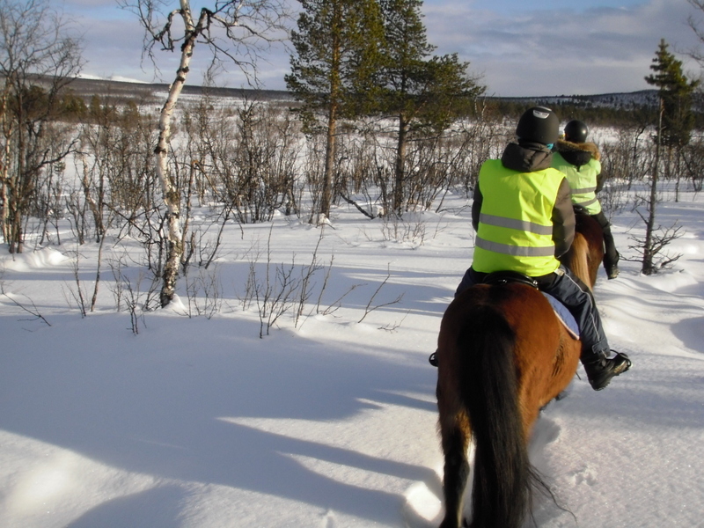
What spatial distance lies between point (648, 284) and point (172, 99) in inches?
248

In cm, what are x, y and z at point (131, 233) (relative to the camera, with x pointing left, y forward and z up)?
(479, 1018, 66)

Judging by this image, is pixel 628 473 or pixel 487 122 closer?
pixel 628 473

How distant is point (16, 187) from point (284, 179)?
22.0ft

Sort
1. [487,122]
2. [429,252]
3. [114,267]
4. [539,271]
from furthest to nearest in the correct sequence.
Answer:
[487,122] → [429,252] → [114,267] → [539,271]

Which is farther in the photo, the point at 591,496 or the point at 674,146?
the point at 674,146

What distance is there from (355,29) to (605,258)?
11389 millimetres

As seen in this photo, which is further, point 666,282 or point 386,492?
point 666,282

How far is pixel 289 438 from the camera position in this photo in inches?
107

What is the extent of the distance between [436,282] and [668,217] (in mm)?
9822

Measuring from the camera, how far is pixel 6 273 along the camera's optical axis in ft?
22.8

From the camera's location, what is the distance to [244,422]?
2896 millimetres

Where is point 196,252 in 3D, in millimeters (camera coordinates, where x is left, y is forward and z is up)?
(2703, 8156, 207)

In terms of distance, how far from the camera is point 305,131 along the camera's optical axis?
15.3 metres

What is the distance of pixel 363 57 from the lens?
1430 centimetres

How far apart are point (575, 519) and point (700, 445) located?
98 cm

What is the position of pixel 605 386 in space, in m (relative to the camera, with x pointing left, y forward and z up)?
(-1.63, 3.01, -0.79)

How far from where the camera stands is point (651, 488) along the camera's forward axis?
2.21 m

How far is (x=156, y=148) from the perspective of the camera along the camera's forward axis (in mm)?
4691

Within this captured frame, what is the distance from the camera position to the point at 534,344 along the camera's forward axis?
2.05 meters

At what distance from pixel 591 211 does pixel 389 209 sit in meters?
7.42

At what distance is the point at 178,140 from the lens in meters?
35.7

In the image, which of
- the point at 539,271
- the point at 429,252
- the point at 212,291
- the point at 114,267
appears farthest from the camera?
the point at 429,252
